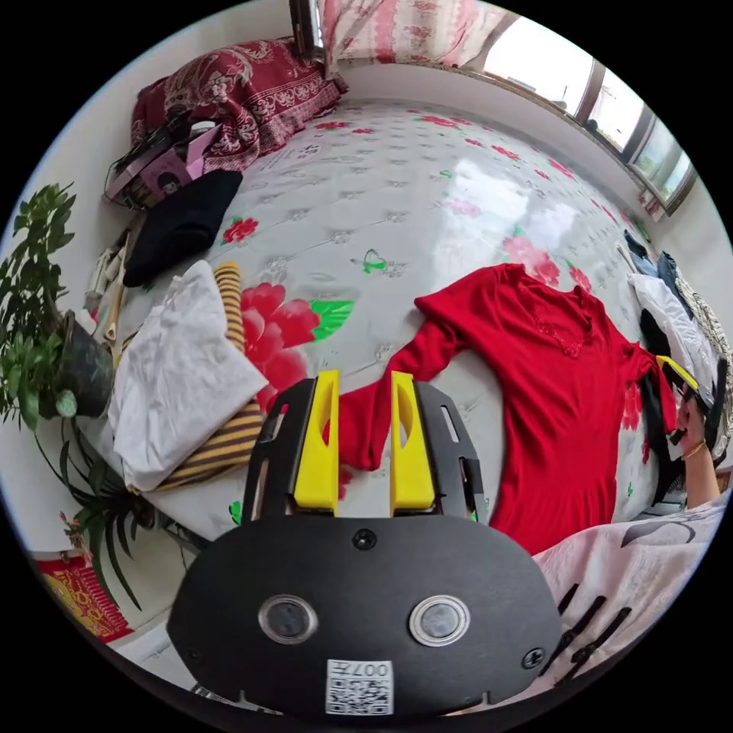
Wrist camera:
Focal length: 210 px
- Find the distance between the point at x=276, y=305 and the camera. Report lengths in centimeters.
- 25.6 centimeters
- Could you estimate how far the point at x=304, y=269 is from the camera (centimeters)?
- 27.0 centimeters
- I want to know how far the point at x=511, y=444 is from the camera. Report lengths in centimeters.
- 20.9 centimeters
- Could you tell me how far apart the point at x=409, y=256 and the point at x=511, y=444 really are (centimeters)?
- 27.9 centimeters
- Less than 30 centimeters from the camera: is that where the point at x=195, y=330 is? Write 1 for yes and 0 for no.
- 1
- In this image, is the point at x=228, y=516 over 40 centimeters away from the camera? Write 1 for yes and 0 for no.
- 0
